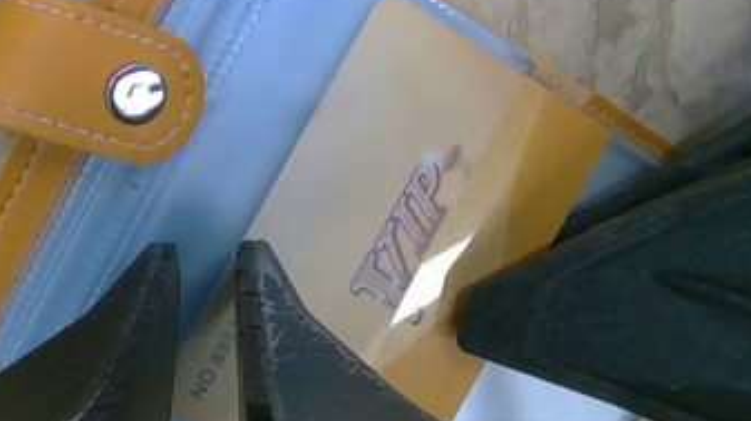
Question: Which side of the fingers is the gold-tan card located at (437, 165) on, and how far over in centimeters?
Answer: right: 4.2 cm

Question: please estimate depth for the gold-tan card located at (437, 165)
Report lengths in centimeters.
Answer: about 16.0 cm

